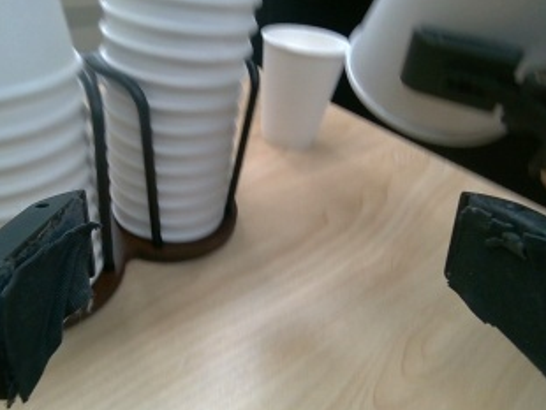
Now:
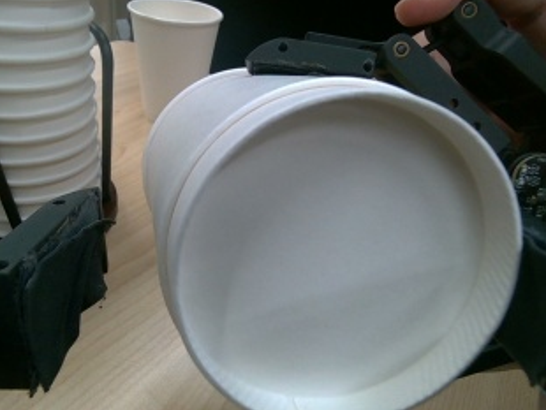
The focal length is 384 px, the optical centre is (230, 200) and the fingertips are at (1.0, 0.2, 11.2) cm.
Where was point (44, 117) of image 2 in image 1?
[196, 136]
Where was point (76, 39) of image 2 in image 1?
[234, 70]
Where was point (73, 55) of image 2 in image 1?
[229, 83]
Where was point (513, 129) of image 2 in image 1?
out of view
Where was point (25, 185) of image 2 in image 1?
[169, 194]
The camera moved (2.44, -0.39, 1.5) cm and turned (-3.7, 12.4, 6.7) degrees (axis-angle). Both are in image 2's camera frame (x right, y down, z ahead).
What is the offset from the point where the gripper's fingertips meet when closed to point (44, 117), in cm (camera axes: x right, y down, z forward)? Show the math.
In image 1: (196, 136)
Lens distortion: small
Corrected for the turn = (196, 136) rotated by (3.7, -12.4, -6.7) degrees = (99, 116)
Parallax in x = 99 − 44 = 55 px
Pixels from centre = 99 − 230 = -131 px
Depth = (focal length × move right − pixels from centre × move ahead) / parallax = (384 × 2.44 − (-131) × 1.5) / 55 = (936.96 − (-196.5)) / 55 = 1133.46 / 55 = 20.6 cm
Right of the camera = (x − centre x) × depth / focal length = (44 − 230) × 20.6 / 384 = -10.0 cm
Down from the camera = (y − centre y) × depth / focal length = (117 − 200) × 20.6 / 384 = -4.5 cm
Offset = (right, down, depth) − fingertips = (-10.0, -4.5, 20.6) − (1.0, 0.2, 11.2) = (-11.0, -4.7, 9.4) cm
If I closed now, would that point be between the fingertips? no
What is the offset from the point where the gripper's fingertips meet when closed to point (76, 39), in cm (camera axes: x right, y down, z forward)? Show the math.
In image 1: (234, 70)
Lens distortion: small
Corrected for the turn = (234, 70) rotated by (3.7, -12.4, -6.7) degrees = (131, 43)
Parallax in x = 131 − 76 = 55 px
Pixels from centre = 131 − 230 = -99 px
Depth = (focal length × move right − pixels from centre × move ahead) / parallax = (384 × 2.44 − (-99) × 1.5) / 55 = (936.96 − (-148.5)) / 55 = 1085.46 / 55 = 19.7 cm
Right of the camera = (x − centre x) × depth / focal length = (76 − 230) × 19.7 / 384 = -7.9 cm
Down from the camera = (y − centre y) × depth / focal length = (39 − 200) × 19.7 / 384 = -8.3 cm
Offset = (right, down, depth) − fingertips = (-7.9, -8.3, 19.7) − (1.0, 0.2, 11.2) = (-8.9, -8.5, 8.5) cm
If I closed now, would that point be between the fingertips? no
